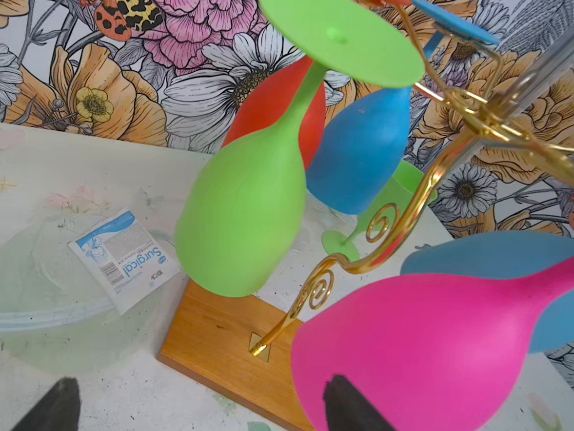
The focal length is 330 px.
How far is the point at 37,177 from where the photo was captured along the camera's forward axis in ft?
1.278

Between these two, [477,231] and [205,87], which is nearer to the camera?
[205,87]

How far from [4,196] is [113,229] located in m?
0.143

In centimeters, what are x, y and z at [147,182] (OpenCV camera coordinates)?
(-22.5, -5.0, 49.1)

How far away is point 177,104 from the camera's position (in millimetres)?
542

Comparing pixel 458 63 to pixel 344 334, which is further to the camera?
pixel 458 63

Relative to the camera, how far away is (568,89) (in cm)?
81.9

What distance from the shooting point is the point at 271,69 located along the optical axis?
0.575 m

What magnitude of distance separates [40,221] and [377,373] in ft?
1.303

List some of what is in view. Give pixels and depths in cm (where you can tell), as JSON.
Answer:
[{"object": "surgical packet", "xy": [124, 257], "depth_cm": 38.2}, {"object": "pink glass", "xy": [422, 354]}]

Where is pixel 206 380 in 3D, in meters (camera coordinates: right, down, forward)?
(-0.087, 0.165, 0.342)

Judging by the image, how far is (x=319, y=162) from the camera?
350 mm

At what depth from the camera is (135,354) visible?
329 millimetres

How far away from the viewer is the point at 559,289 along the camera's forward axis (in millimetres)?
161

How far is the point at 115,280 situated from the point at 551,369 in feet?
2.529

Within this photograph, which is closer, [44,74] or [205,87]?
[44,74]

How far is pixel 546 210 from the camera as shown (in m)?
0.834

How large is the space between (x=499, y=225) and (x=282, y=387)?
28.23 inches
